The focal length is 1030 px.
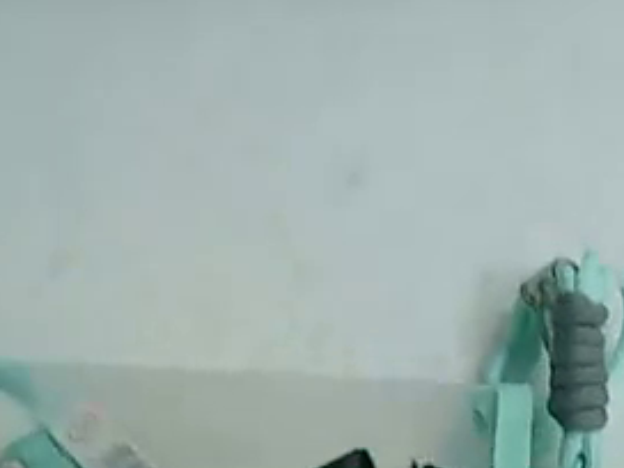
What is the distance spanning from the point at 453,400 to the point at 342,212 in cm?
8.8

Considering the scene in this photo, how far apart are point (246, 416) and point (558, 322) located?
10.8 cm

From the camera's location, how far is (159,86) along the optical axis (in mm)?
435

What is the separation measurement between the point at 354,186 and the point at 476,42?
8.6 cm

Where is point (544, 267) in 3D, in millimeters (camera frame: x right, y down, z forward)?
(81, 11, 353)

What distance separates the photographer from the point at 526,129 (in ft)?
1.293

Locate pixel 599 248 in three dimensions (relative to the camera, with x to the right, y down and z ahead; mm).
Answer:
(101, 5, 357)

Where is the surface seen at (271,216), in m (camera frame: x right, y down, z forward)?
(-0.015, -0.006, 0.387)

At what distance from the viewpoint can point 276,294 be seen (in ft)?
1.201

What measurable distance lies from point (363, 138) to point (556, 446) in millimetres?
148

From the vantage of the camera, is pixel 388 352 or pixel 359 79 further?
pixel 359 79

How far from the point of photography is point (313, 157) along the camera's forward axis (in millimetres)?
401

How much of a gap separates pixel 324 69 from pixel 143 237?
102mm

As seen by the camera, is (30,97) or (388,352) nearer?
(388,352)

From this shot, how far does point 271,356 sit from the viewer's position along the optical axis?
13.82 inches

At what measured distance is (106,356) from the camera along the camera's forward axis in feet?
1.186

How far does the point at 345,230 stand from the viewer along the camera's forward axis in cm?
37.8

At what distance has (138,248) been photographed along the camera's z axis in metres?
0.387

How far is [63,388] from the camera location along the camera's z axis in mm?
355

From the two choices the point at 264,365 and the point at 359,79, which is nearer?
the point at 264,365

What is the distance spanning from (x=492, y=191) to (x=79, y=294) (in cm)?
15.3
